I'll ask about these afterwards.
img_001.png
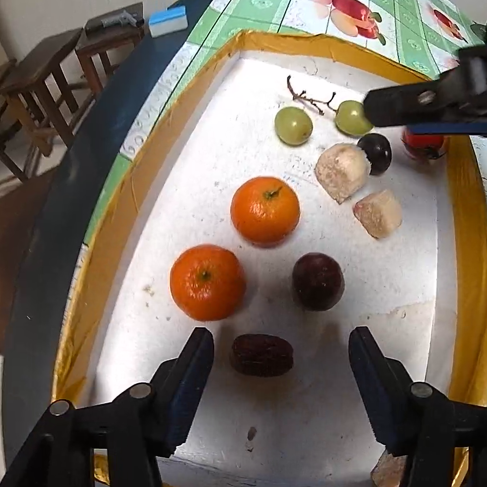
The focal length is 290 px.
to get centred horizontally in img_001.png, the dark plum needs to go left.
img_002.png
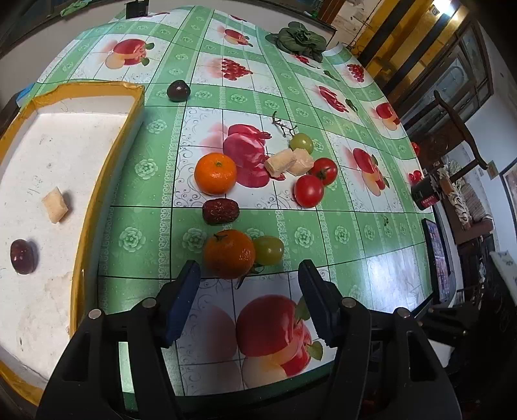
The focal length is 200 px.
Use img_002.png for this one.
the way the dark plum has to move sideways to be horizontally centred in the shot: right.
